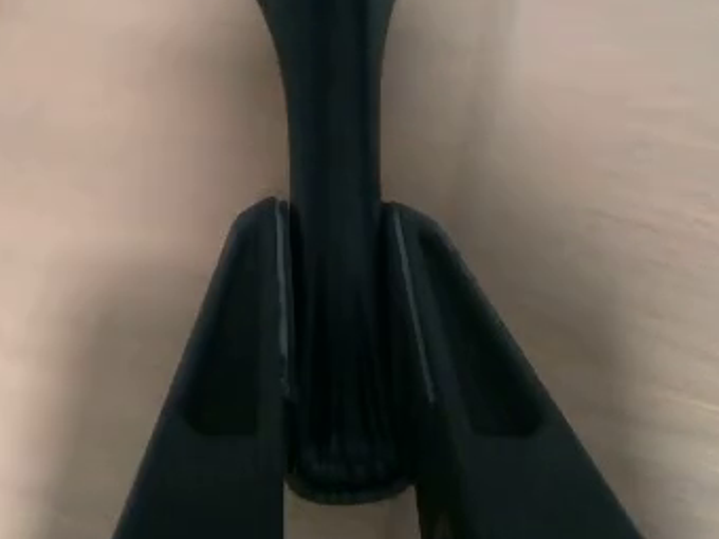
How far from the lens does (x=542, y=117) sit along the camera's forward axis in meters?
0.15

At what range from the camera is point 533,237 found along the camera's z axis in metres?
0.15

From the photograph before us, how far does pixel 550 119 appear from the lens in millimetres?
153

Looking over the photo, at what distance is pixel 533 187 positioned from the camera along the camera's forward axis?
14.8 centimetres
